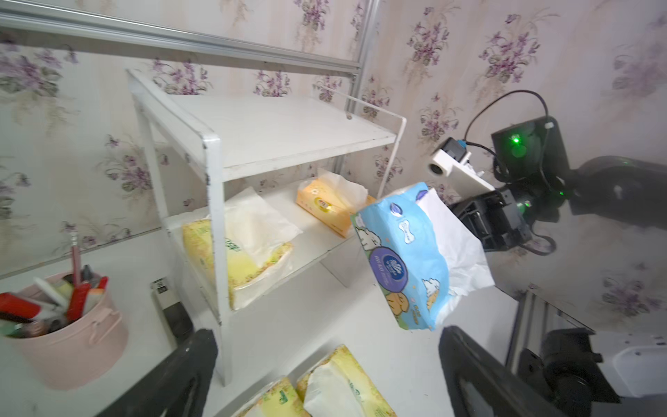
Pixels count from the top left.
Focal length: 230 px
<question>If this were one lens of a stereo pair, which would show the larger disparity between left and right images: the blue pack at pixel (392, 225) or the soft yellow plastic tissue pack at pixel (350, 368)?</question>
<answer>the blue pack</answer>
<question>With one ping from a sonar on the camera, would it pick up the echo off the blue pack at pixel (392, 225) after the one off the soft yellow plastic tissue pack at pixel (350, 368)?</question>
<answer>no</answer>
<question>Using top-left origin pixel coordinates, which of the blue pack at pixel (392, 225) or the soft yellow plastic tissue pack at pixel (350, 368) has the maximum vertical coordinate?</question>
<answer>the soft yellow plastic tissue pack</answer>
